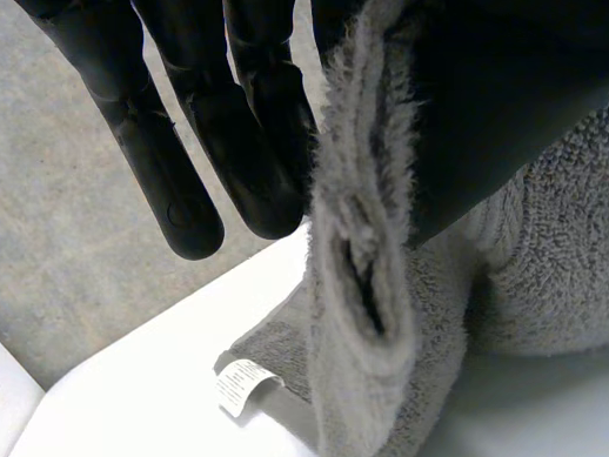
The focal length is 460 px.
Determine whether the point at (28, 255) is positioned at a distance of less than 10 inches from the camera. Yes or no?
no
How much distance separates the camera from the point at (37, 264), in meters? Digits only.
0.594
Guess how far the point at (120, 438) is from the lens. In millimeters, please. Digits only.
403
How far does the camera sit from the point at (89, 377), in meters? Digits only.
0.561
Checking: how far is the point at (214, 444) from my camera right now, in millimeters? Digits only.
343
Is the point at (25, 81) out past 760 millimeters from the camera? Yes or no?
no
